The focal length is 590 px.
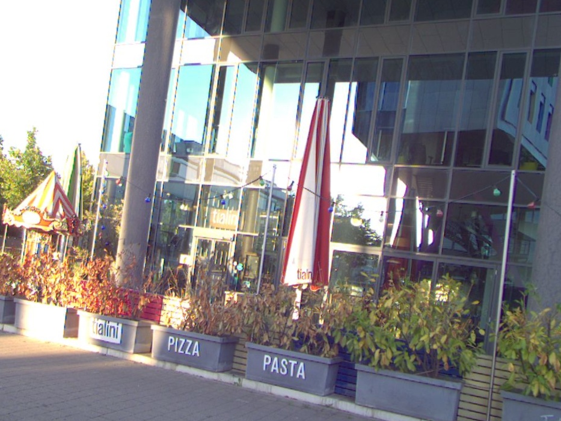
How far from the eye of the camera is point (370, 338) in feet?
20.5

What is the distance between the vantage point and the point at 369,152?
51.6 feet

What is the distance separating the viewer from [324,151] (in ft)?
36.1

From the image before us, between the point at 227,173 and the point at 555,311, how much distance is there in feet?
38.3

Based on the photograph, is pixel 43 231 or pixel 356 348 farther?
pixel 43 231

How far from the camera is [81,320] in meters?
7.75

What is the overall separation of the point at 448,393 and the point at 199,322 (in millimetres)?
2883

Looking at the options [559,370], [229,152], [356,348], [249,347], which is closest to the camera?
[559,370]

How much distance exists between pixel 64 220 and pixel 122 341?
4.36 meters

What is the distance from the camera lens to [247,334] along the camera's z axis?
7494mm

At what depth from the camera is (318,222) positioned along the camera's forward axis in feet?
35.6

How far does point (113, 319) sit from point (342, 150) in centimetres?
969

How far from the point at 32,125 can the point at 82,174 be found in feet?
56.9

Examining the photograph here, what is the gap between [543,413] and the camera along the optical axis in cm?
573

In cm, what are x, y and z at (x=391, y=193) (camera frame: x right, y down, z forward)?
(269, -37, 1538)

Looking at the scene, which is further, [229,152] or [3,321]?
[229,152]

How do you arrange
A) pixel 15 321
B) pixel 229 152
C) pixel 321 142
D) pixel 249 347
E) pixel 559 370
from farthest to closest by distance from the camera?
pixel 229 152, pixel 321 142, pixel 15 321, pixel 249 347, pixel 559 370

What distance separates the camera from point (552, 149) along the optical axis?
832 centimetres

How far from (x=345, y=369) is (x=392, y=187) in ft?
29.2

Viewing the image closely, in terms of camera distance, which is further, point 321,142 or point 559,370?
point 321,142

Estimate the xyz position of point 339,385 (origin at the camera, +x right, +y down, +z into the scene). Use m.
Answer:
(0.66, 1.95, 6.90)

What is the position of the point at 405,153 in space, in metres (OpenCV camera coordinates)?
(3.05, -1.35, 15.68)

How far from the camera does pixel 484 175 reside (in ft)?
48.3
